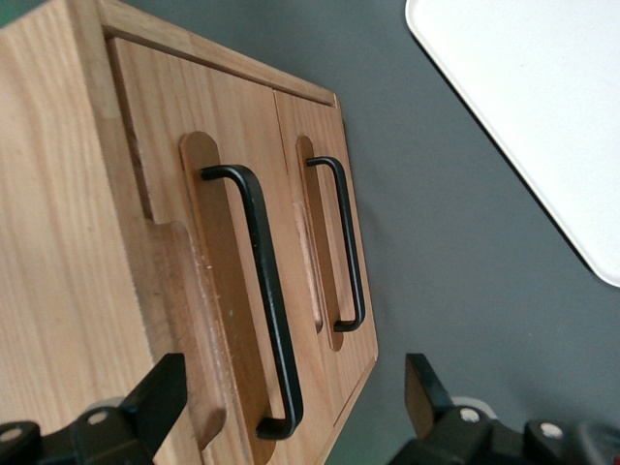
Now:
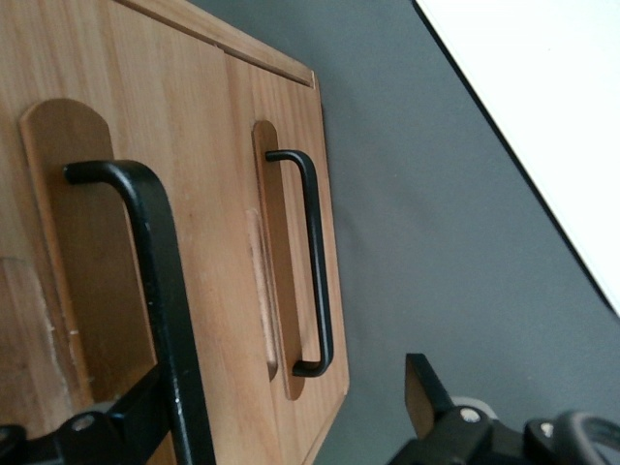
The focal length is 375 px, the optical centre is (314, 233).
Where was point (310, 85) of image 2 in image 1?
[333, 105]
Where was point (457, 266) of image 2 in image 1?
[463, 245]
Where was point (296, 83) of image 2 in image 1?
[323, 105]
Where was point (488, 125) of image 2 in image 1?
[479, 127]
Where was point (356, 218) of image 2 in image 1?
[377, 211]
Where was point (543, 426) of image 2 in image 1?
on the gripper
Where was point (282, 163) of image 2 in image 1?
[317, 167]
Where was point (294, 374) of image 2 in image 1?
[335, 330]
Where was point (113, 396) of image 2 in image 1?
[229, 311]
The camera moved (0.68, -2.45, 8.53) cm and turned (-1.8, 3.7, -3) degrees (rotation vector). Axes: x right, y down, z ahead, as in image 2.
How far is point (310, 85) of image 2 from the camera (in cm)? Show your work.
Match in image 1: (333, 105)
Lens distortion: small
Without the rotation = (333, 105) rotated by (1.8, -3.7, 3) degrees = (316, 92)
Disparity in y = 92 − 85 = 7 px, too small to triangulate
Estimated depth ≈ 36.1 cm
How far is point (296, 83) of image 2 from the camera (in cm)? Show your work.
Match in image 1: (323, 105)
Lens distortion: small
Without the rotation = (323, 105) rotated by (1.8, -3.7, 3) degrees = (306, 92)
Disparity in x = 306 − 296 = 10 px
Pixels from centre = 306 − 314 = -8 px
Depth = (focal length × move right − pixels from centre × move ahead) / disparity = (375 × 0.68 − (-8) × 8.53) / 10 = (255 − (-68.24)) / 10 = 323.24 / 10 = 32.3 cm
